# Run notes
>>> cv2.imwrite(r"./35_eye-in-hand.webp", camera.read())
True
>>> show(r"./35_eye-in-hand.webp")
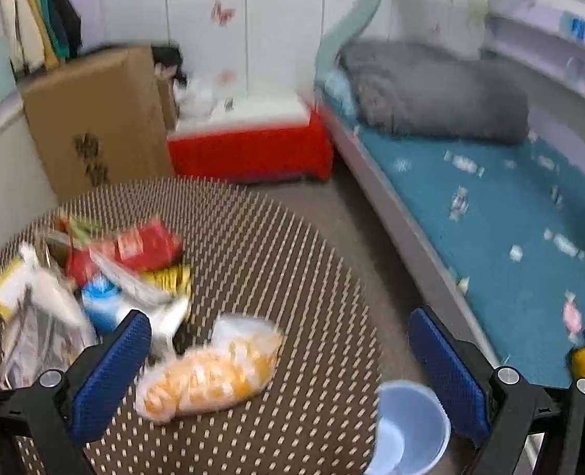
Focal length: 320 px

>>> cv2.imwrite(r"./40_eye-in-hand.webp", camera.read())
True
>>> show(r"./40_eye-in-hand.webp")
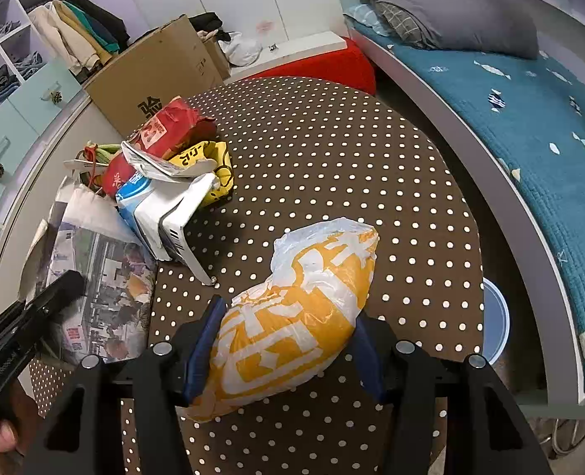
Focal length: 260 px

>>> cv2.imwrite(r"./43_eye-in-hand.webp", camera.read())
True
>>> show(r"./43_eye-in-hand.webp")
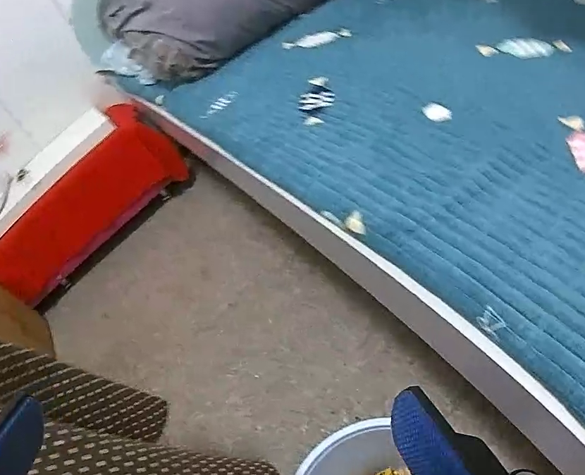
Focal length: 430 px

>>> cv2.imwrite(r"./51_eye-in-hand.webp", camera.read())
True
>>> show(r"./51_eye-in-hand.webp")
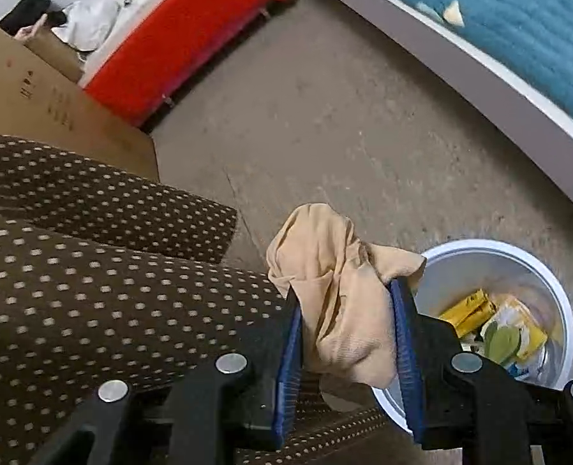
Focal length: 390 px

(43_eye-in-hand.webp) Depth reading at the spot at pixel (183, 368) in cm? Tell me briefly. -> Maybe 104.2 cm.
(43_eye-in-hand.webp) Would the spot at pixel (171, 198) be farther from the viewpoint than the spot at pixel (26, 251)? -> yes
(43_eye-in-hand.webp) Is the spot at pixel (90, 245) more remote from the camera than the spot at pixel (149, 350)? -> yes
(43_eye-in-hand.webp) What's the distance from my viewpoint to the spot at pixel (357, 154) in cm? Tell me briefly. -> Depth: 63.6 cm.
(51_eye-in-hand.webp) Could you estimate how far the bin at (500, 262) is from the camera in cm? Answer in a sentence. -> The depth is 42.8 cm.
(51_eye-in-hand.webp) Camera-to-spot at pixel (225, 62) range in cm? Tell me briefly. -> About 136.3 cm from the camera.
